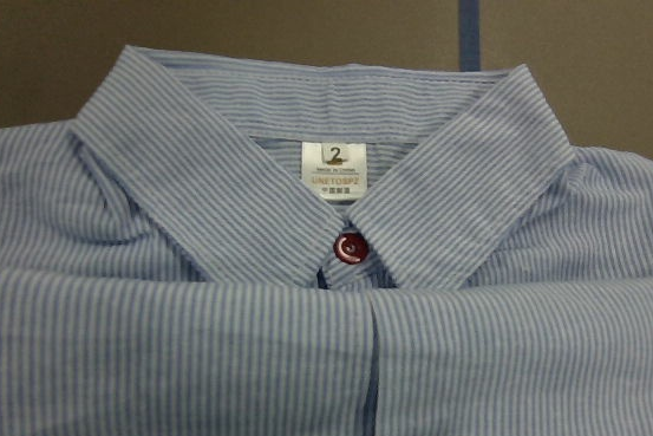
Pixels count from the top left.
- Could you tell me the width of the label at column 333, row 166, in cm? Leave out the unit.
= 2.5
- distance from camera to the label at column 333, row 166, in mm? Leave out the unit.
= 214
